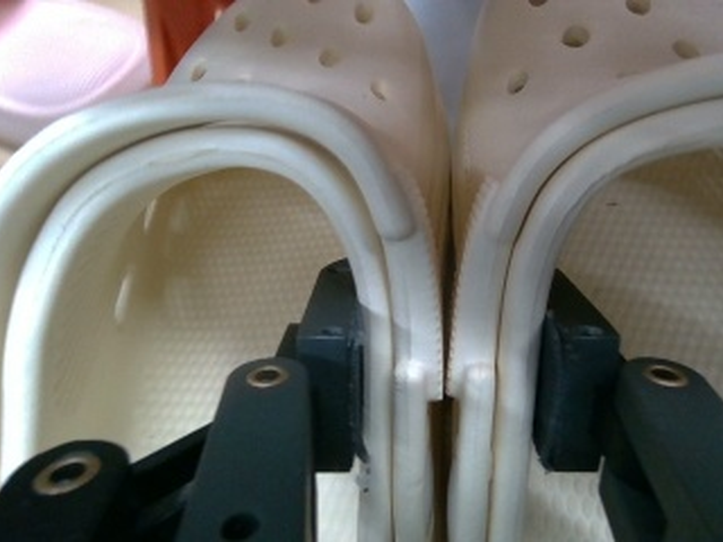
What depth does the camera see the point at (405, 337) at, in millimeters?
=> I'd say 78mm.
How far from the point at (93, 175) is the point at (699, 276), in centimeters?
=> Best guess: 15.2cm.
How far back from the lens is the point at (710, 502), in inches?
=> 1.8in.
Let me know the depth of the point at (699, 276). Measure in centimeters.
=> Close to 13.4cm.
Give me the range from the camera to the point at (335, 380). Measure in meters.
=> The depth is 0.075m.
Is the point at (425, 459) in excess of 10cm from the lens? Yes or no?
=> no
